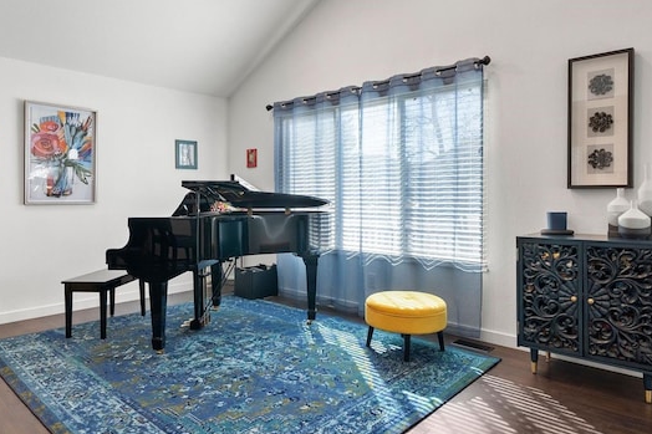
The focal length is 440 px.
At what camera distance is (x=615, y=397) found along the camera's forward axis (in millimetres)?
2467

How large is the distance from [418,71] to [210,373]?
277 cm

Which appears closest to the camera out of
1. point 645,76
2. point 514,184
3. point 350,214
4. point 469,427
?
point 469,427

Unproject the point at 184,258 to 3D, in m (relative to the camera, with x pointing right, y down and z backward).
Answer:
(-0.94, 0.27, -2.88)

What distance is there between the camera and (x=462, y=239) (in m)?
3.42

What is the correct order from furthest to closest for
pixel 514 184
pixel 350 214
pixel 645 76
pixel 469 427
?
pixel 350 214 → pixel 514 184 → pixel 645 76 → pixel 469 427

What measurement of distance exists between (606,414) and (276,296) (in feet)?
10.3

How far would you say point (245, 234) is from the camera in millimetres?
3301

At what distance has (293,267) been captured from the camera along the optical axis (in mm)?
4687

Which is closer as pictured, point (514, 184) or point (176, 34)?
point (514, 184)

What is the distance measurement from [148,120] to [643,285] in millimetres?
4497

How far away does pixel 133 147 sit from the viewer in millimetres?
4566

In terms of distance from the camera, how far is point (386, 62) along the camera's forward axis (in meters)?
3.85

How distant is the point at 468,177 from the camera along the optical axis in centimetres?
336

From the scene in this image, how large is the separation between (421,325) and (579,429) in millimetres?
967

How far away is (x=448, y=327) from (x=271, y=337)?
1.38m

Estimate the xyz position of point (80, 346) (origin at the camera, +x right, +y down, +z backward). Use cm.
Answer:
(-177, 93, -309)

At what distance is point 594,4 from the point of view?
2820mm

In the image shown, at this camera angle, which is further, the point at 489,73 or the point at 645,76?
the point at 489,73

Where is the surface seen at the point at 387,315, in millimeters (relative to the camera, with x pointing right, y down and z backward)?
(399, 641, -2914)

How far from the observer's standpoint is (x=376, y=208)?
392 cm

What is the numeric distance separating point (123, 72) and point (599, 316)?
177 inches

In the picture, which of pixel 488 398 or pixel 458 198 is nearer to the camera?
pixel 488 398
